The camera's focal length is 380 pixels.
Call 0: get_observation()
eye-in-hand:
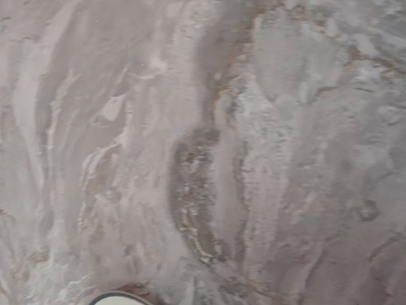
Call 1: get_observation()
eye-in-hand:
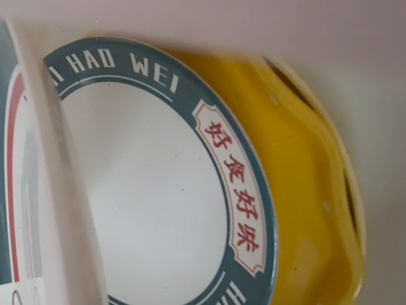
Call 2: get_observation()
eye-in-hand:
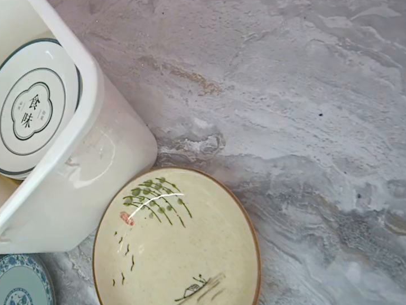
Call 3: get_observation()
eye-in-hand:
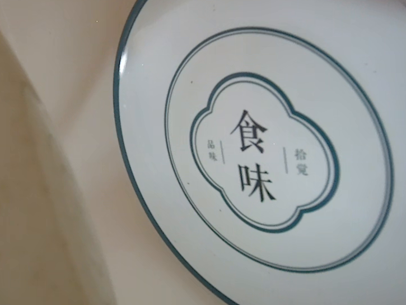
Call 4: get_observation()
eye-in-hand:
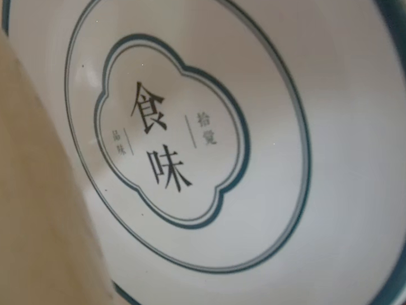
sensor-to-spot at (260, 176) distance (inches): 5.4
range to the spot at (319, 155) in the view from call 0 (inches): 11.9
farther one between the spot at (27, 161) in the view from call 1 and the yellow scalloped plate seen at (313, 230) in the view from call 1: yellow scalloped plate seen at (313, 230) in the view from call 1
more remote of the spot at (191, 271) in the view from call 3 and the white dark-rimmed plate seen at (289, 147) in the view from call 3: spot at (191, 271) in the view from call 3
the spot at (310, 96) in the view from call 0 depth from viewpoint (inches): 11.8
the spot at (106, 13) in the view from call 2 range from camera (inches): 20.7
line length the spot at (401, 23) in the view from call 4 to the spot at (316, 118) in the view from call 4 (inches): 1.3
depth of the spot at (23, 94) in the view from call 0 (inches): 17.6
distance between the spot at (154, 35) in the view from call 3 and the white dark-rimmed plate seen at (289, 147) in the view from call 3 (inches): 3.3
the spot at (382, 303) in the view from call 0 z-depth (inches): 11.9
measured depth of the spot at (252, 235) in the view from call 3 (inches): 8.7
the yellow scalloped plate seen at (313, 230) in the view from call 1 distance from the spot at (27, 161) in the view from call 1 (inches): 4.8
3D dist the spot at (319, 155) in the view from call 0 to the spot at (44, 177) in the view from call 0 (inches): 12.6
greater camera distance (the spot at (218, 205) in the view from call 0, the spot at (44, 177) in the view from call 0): spot at (44, 177) in the view from call 0
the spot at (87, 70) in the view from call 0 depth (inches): 15.4
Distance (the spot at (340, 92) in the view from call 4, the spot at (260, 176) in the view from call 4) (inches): 1.6
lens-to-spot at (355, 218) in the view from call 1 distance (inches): 6.8
